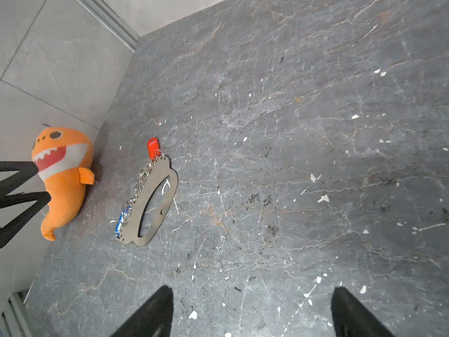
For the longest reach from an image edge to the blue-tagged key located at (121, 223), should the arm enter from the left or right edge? right
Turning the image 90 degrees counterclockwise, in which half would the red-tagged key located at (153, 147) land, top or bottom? bottom
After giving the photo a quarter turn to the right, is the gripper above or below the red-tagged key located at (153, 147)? below
